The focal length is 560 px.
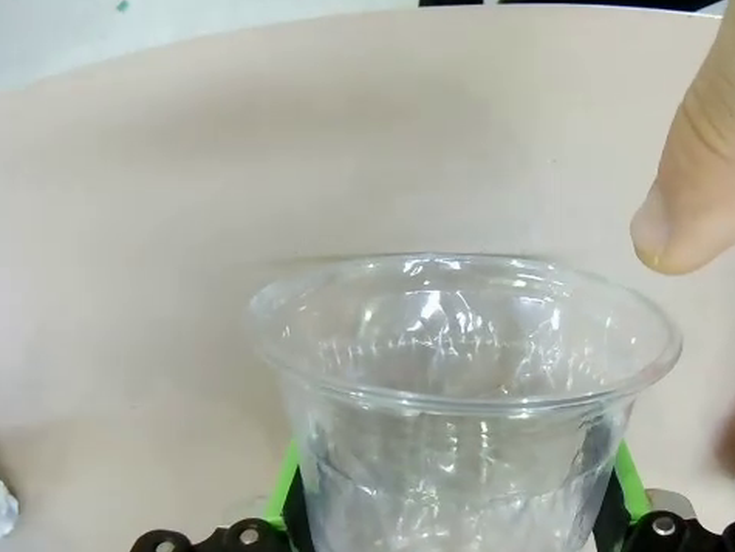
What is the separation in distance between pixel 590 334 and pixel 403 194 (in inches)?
2.77

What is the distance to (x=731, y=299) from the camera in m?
0.163

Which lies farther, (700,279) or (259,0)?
(259,0)

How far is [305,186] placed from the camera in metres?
0.154

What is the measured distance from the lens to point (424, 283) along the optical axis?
0.157 meters

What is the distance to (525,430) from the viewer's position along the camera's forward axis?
0.115 metres

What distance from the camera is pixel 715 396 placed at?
0.167 m

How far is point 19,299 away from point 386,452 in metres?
0.123

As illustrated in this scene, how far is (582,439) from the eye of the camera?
0.117 metres

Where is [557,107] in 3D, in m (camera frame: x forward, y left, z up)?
(0.154, -0.055, 0.050)

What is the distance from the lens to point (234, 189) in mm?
153

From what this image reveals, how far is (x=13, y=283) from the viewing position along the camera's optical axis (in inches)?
6.03

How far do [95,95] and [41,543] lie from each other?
154 millimetres

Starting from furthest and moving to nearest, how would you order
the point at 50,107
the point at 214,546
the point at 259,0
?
the point at 259,0, the point at 50,107, the point at 214,546

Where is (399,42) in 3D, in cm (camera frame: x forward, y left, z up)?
(15.0, -0.8, 6.6)

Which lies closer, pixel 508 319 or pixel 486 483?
pixel 486 483

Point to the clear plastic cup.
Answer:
(457, 385)

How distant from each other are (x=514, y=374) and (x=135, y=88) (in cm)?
13.8
